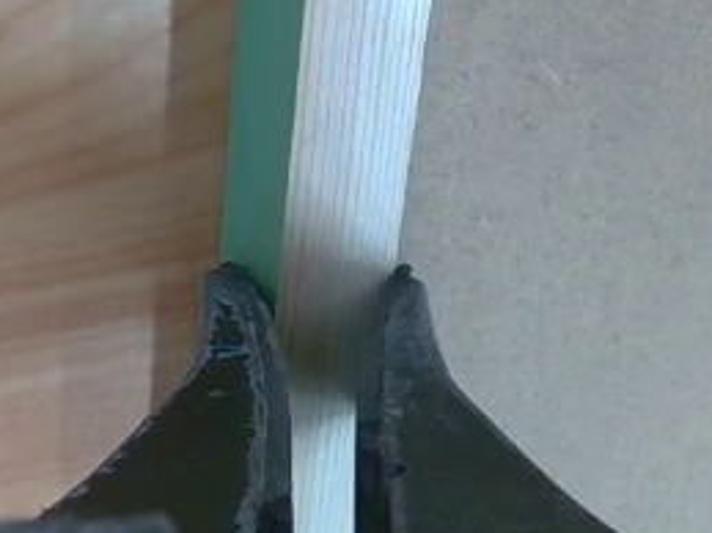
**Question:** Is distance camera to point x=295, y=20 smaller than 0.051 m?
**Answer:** no

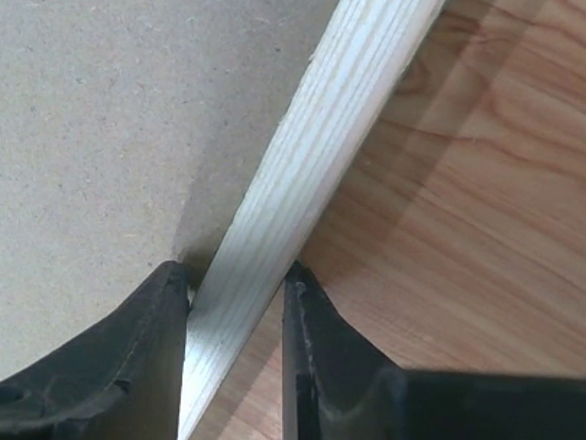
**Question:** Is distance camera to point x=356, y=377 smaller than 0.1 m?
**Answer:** yes

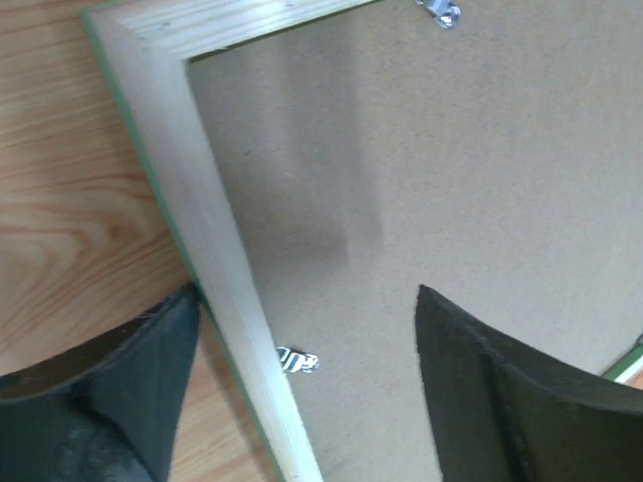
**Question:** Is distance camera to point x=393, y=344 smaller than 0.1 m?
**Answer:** no

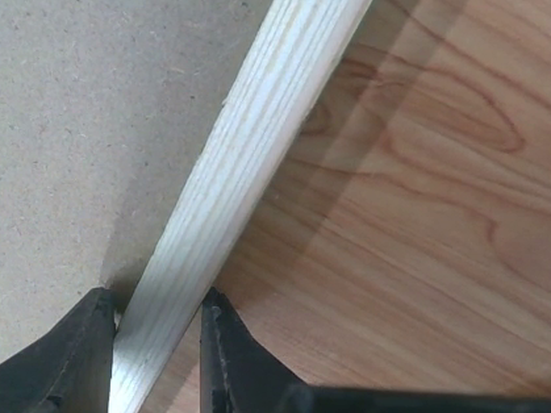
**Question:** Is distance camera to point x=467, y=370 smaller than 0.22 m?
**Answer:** yes

